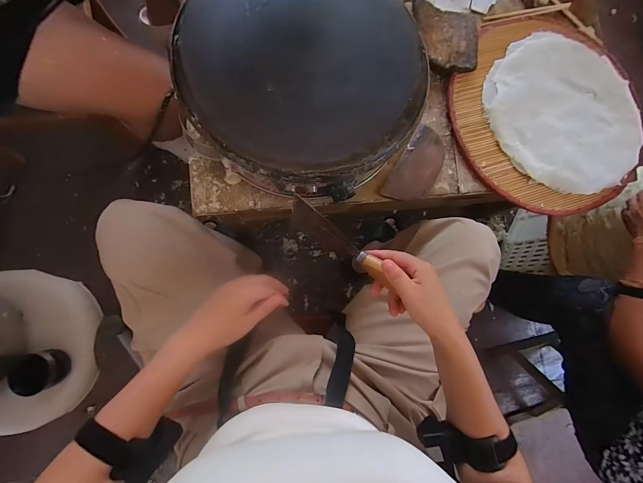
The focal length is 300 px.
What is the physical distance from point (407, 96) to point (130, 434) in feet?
1.782

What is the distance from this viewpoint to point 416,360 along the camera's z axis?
446 millimetres

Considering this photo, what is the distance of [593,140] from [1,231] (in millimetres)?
1522

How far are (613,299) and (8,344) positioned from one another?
3.551ft

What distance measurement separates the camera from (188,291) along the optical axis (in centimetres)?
44.1

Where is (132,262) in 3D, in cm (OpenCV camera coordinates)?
(-28.1, 3.1, 45.2)

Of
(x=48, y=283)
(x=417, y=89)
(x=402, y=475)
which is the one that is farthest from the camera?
(x=48, y=283)

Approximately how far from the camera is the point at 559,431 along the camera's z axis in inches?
42.20

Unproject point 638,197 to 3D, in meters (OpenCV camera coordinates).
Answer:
(0.675, -0.093, 0.634)

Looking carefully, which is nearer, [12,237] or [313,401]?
[313,401]

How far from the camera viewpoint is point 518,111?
2.012 feet

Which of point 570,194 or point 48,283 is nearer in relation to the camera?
point 48,283

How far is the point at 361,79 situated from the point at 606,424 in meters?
0.854

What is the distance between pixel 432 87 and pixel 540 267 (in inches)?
25.94

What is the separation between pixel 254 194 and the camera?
1.809 feet

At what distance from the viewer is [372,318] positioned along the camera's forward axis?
49.9cm

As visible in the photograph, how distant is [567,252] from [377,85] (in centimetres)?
73.1

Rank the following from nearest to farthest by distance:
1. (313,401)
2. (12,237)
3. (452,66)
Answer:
(313,401) → (452,66) → (12,237)

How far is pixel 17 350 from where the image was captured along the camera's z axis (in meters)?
0.484

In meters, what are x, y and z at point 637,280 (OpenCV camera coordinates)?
(0.634, 0.079, 0.598)

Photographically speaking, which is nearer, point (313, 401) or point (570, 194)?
point (313, 401)

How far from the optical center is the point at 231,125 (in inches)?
16.19

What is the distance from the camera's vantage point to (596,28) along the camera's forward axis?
2.275 feet
